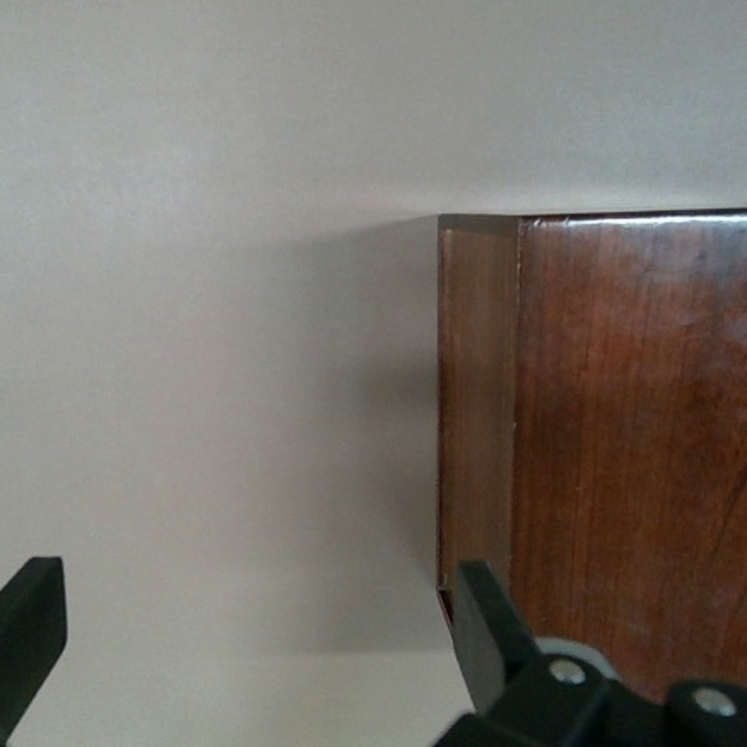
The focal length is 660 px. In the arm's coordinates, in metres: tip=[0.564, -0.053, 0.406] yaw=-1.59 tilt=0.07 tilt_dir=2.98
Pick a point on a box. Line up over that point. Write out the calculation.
Box: pixel (672, 440)
Going straight down, the gripper lands at: (294, 340)
Error right in the picture: about 0.215 m
Error up in the picture: about -0.028 m
Picture right, in the arm's axes = (cos(yaw), sin(yaw)) = (cos(-1.59), sin(-1.59)) = (-0.019, -1.000)
Picture up, in the arm's axes = (-sin(yaw), cos(yaw)) = (1.000, -0.019)
Move = error right * picture right + error up * picture up = 0.215 * (-0.019, -1.000) + (-0.028) * (1.000, -0.019) = (-0.032, -0.214) m
Goal = tip + move = (0.564, -0.053) + (-0.032, -0.214) = (0.532, -0.267) m
Distance to move = sqrt((-0.032)^2 + (-0.214)^2) = 0.216 m
Lined up before moving (within 0.02 m)? 0.216 >= 0.02, so no
